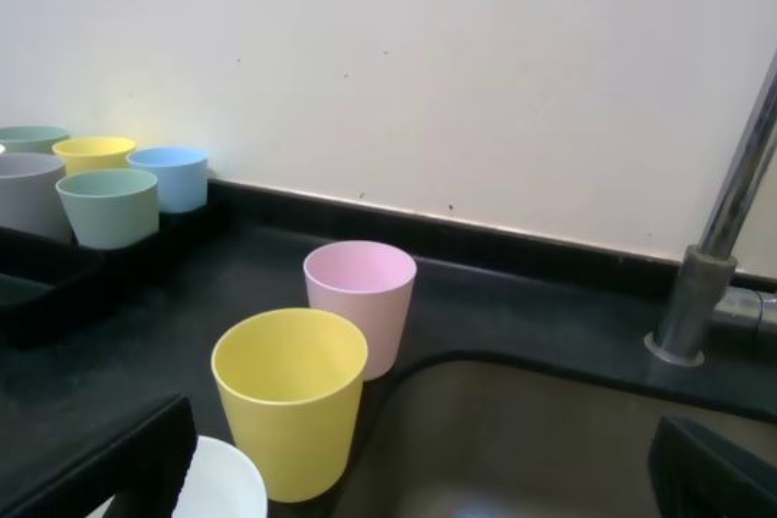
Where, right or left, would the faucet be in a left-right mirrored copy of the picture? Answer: Left
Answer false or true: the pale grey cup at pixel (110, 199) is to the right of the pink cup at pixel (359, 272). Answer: False
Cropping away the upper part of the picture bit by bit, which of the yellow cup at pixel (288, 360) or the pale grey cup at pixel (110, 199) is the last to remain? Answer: The yellow cup
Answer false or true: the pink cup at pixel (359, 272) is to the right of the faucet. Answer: False
